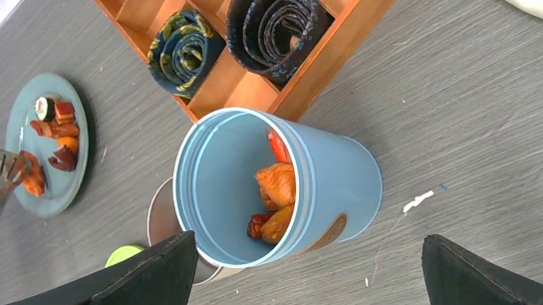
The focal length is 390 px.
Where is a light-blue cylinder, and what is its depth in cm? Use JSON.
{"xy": [224, 150], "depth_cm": 29.9}
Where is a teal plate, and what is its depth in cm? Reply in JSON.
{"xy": [63, 184], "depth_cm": 58.7}
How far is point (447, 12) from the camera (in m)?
0.337
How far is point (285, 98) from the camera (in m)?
0.361
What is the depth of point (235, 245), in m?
0.293
